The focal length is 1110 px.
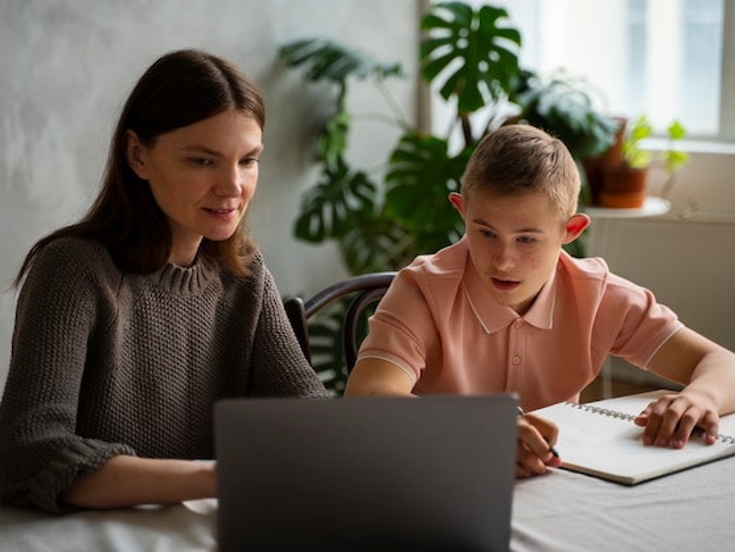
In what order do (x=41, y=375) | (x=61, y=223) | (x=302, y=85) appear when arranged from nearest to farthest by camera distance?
(x=41, y=375) < (x=61, y=223) < (x=302, y=85)

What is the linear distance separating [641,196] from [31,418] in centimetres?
240

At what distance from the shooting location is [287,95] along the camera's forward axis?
10.9 ft

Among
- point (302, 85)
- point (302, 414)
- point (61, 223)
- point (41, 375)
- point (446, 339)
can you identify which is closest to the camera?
point (302, 414)

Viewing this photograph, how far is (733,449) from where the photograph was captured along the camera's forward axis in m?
1.37

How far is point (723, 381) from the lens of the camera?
4.96 ft

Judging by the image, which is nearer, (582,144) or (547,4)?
(582,144)

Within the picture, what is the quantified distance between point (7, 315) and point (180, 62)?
4.41 ft

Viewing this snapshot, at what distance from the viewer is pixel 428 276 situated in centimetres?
161

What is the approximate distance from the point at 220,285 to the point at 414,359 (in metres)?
0.30

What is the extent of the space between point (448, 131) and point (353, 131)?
345mm

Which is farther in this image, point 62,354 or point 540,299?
point 540,299

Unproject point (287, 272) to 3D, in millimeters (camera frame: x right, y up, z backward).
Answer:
(-247, 12, -3440)

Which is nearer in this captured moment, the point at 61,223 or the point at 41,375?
the point at 41,375

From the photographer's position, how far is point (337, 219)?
339 cm

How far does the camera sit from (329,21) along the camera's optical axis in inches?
135

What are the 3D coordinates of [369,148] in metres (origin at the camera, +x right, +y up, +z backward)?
(0.01, 0.42, -3.65)

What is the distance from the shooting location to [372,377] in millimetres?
1498

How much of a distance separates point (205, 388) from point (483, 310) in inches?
16.3

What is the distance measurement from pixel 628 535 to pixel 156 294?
704 millimetres

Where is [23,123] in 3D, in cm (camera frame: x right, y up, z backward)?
(-79, 35, -258)

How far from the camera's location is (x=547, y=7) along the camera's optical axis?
3.89 meters

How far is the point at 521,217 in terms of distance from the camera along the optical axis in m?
1.51
